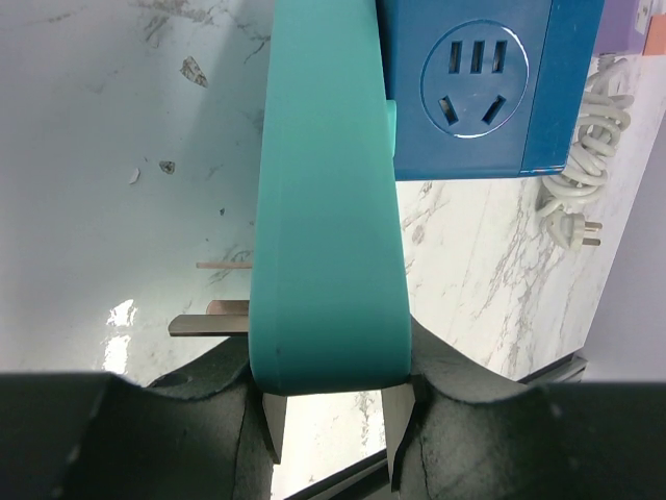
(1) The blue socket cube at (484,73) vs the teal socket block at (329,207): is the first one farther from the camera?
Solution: yes
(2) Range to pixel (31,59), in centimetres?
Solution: about 11.0 cm
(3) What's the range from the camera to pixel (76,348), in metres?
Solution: about 0.138 m
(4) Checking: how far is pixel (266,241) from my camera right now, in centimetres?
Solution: about 8.1 cm
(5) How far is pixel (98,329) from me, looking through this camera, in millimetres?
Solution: about 142 mm
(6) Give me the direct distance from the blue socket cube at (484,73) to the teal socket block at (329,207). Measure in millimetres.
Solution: about 66 mm
